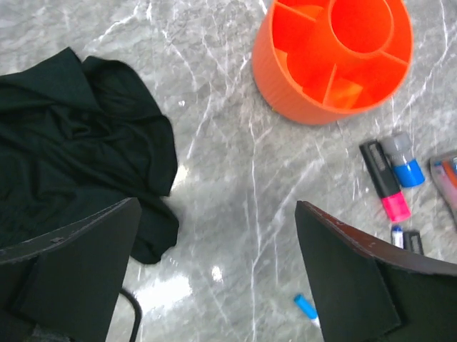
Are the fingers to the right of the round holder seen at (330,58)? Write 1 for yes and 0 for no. 0
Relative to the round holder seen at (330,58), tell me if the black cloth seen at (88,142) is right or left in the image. left
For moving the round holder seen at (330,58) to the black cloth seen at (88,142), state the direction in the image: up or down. down
